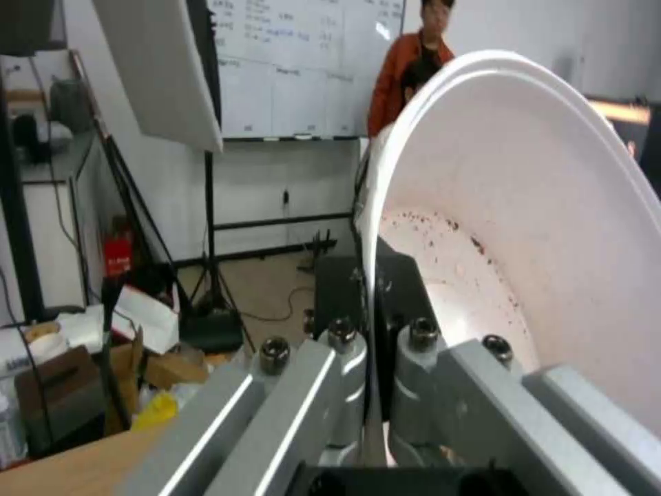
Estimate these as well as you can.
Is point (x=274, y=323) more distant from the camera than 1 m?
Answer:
yes
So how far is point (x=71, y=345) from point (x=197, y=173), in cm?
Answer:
~185.3 cm
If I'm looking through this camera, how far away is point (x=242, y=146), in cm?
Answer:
~267.1 cm
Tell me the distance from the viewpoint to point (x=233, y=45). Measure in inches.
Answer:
~90.5 in
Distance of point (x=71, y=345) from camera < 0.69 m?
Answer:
no
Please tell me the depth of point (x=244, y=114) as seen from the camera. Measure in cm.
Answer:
~245.2 cm
